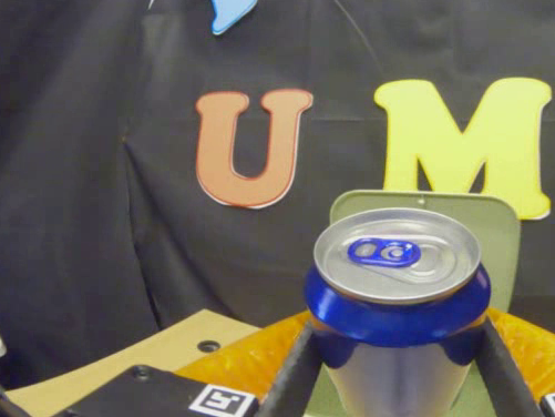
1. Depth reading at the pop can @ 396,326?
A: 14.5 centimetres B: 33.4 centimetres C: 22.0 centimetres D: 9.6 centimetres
D
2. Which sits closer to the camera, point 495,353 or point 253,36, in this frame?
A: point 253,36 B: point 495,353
B
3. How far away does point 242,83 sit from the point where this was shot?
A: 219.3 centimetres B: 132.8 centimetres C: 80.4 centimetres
C
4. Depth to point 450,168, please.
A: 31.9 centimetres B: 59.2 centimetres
B
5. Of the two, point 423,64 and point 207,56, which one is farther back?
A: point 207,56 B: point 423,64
A
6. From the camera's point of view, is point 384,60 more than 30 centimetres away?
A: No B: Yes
B
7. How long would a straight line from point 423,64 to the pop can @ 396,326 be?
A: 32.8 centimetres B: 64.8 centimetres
B
